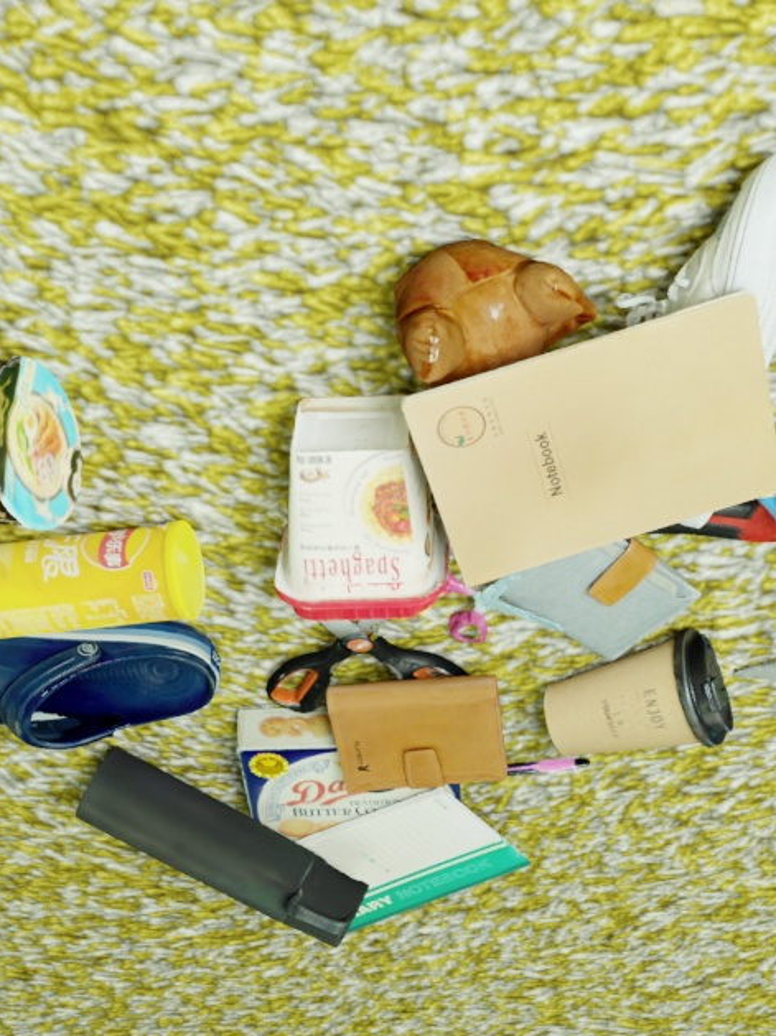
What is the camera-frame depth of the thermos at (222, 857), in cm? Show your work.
Edges: (90, 779), (353, 916)
Actual span across the line of sight ≈ 24.4 cm
Apparent span = √((353 - 90)² + (916 - 779)²) = 297 px
Focal length ≈ 1510 px
Depth = focal length · actual span / apparent span = 1510 · 24.4 / 297 = 124.1 cm
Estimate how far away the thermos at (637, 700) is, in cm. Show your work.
Edges: (548, 733), (724, 682)
Actual span across the line of sight ≈ 14.3 cm
Apparent span = √((724 - 548)² + (733 - 682)²) = 183 px
Depth = focal length · actual span / apparent span = 1510 · 14.3 / 183 = 118.0 cm
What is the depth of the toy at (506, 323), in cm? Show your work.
Edges: (398, 342), (579, 285)
Actual span across the line of sight ≈ 11.7 cm
Apparent span = √((579 - 398)² + (342 - 285)²) = 190 px
Depth = focal length · actual span / apparent span = 1510 · 11.7 / 190 = 93.0 cm
